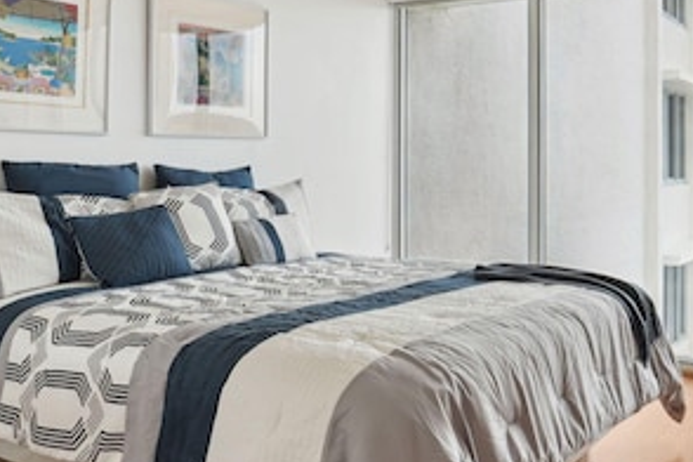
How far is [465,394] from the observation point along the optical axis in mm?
2045

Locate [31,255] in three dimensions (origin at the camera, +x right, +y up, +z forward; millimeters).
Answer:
(-1139, -87, 3177)

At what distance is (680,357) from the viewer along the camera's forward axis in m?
4.56

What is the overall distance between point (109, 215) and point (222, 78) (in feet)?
4.48

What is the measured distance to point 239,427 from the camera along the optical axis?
210cm

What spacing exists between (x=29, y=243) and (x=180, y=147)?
1222mm

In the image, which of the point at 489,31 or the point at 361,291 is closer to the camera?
the point at 361,291

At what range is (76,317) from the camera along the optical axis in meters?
2.69

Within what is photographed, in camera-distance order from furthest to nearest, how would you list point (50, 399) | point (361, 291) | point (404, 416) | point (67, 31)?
point (67, 31)
point (361, 291)
point (50, 399)
point (404, 416)

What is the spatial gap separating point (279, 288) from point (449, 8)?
3154 mm

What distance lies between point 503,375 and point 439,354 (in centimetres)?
22

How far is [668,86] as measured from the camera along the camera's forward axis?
497 centimetres

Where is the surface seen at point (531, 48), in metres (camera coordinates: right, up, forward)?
(1.21, 1.19, 5.04)

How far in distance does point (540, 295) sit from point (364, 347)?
3.17 feet

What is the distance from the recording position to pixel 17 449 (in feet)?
9.07

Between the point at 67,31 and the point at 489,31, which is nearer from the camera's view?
the point at 67,31

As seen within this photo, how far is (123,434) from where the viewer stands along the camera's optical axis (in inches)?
92.7

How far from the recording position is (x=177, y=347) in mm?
2320

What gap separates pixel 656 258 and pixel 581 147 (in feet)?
3.08

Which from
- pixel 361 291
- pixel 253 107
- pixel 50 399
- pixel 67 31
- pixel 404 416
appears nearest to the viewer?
pixel 404 416

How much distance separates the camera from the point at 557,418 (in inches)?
93.4

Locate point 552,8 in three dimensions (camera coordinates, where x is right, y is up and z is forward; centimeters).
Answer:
(137, 148, 510)
